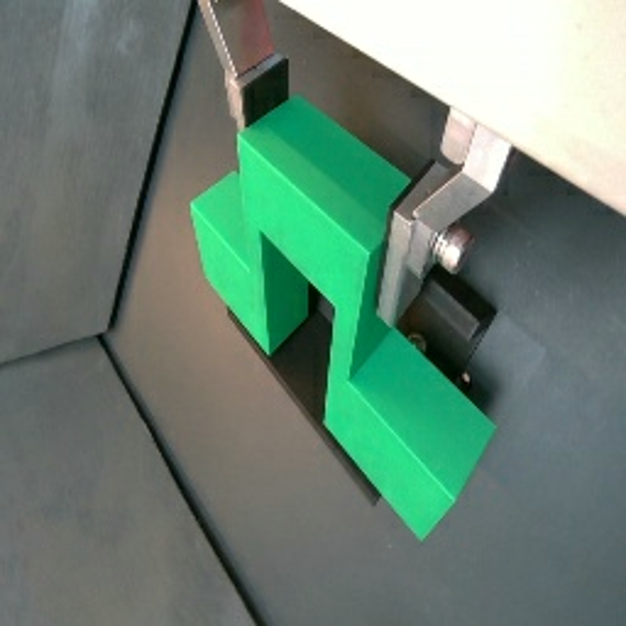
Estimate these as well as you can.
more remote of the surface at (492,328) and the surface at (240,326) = the surface at (240,326)
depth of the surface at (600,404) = 163 millimetres
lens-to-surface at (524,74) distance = 63 millimetres
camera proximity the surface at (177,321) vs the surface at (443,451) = the surface at (443,451)
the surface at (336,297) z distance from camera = 135 millimetres
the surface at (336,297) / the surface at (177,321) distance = 220 millimetres
